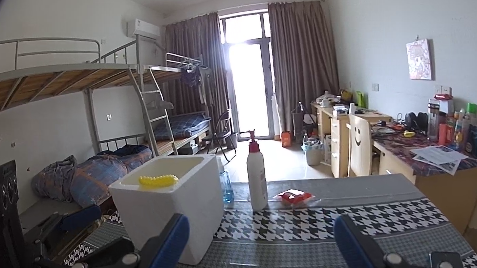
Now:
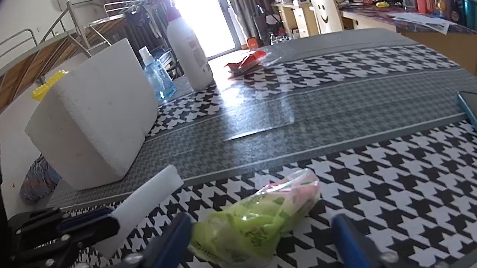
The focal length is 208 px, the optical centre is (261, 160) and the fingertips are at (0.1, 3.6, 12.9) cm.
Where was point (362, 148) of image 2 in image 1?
out of view
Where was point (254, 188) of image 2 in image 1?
out of view
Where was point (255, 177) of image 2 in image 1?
out of view
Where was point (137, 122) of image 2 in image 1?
[211, 227]
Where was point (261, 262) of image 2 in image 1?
out of view
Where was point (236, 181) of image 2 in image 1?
out of view
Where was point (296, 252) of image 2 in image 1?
out of view
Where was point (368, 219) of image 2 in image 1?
out of view
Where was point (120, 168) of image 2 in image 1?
[197, 258]
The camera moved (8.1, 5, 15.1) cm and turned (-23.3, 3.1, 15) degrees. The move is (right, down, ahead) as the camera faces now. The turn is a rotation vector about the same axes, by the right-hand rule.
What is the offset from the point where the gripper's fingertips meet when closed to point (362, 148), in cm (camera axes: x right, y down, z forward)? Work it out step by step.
In image 1: out of view, so can't triangulate
Depth by eye ≈ 15.6 cm
Right of the camera ≈ 8.3 cm
Down from the camera ≈ -0.9 cm
Offset = (right, down, depth) - fingertips = (8.3, -0.9, 15.6) - (0.1, 3.6, 12.9) = (8.2, -4.5, 2.7) cm
If I closed now, would that point be between the fingertips? no
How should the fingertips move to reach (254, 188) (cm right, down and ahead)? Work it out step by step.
In image 1: out of view, so can't triangulate
Depth by eye ≈ 16.1 cm
Right of the camera = (x - centre x) × depth / focal length = (254 - 261) × 16.1 / 208 = -0.5 cm
Down from the camera = (y - centre y) × depth / focal length = (188 - 160) × 16.1 / 208 = 2.2 cm
Offset = (right, down, depth) - fingertips = (-0.5, 2.2, 16.1) - (0.1, 3.6, 12.9) = (-0.6, -1.4, 3.2) cm
If I closed now, would that point be between the fingertips? no
